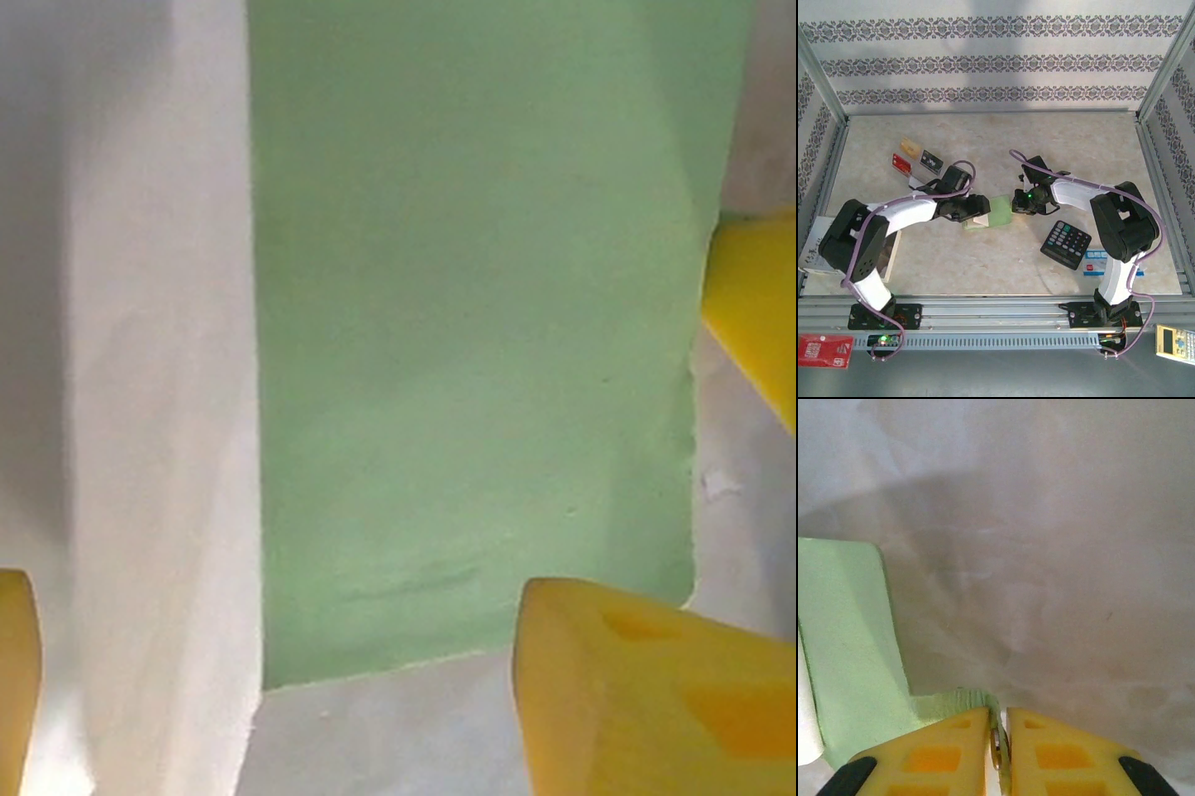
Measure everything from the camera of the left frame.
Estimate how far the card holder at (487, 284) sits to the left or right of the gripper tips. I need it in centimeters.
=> right by 3.0 cm
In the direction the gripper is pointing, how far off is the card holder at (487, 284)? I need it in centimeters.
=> about 5.5 cm
